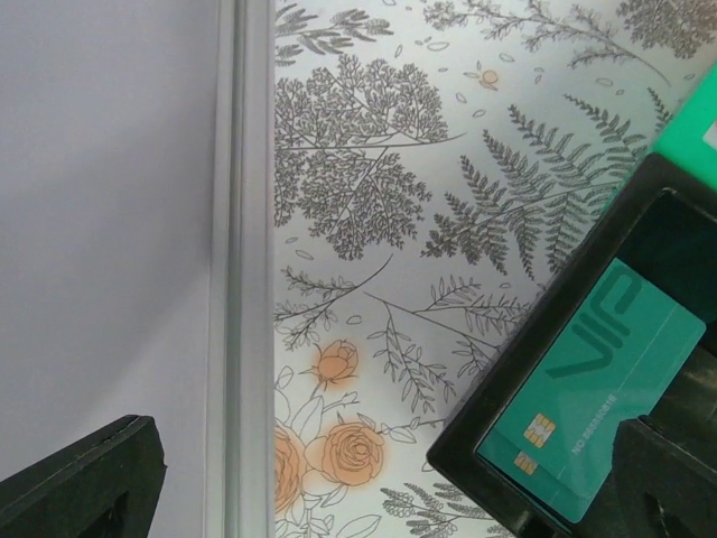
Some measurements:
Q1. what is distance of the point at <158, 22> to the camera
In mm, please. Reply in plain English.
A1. From the lens, the point at <158, 22> is about 246 mm away.

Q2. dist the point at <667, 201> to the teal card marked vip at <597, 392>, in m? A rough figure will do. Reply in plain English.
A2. The segment joining the point at <667, 201> and the teal card marked vip at <597, 392> has a length of 0.08 m.

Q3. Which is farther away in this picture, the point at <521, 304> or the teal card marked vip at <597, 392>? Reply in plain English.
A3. From the camera's viewpoint, the farther of the point at <521, 304> and the teal card marked vip at <597, 392> is the point at <521, 304>.

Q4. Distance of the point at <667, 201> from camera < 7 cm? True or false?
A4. false

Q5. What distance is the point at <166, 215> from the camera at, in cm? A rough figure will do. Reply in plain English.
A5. The z-distance from the camera to the point at <166, 215> is 23 cm.

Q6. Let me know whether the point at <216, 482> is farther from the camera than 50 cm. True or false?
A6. false

